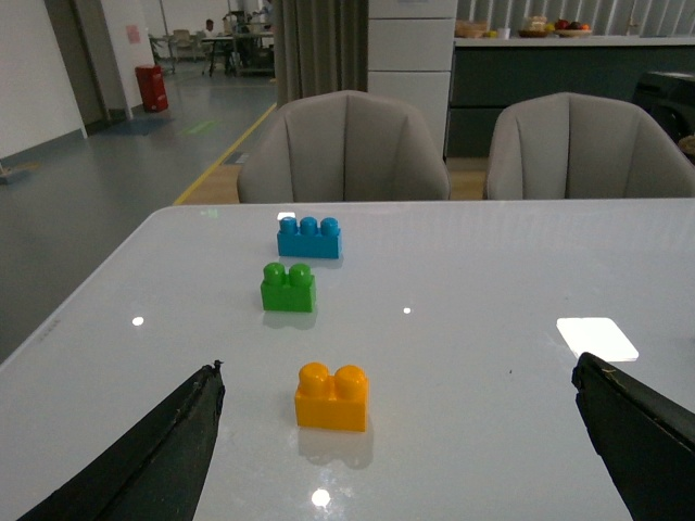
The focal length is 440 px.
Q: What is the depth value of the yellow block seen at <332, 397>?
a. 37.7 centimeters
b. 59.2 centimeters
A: a
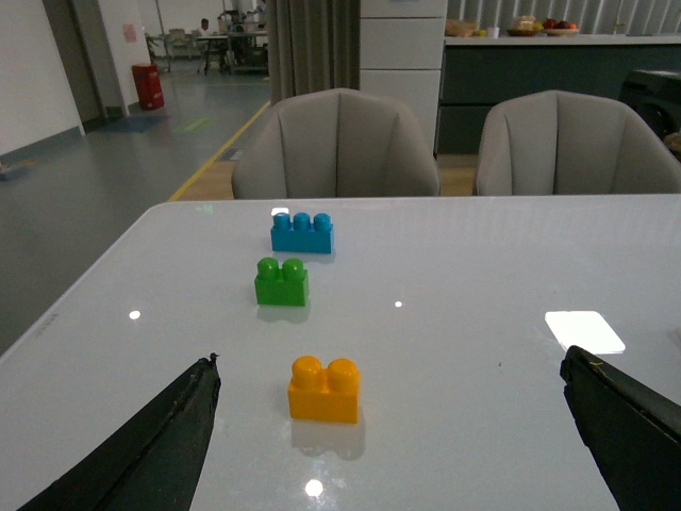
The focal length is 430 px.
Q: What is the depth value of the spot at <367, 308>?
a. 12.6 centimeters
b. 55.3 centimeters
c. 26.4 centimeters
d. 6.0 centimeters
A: b
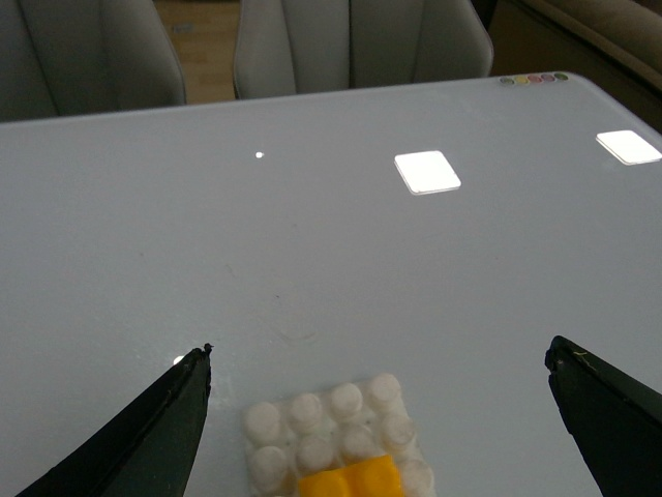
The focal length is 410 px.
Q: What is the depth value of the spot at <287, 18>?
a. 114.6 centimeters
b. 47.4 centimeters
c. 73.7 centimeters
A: c
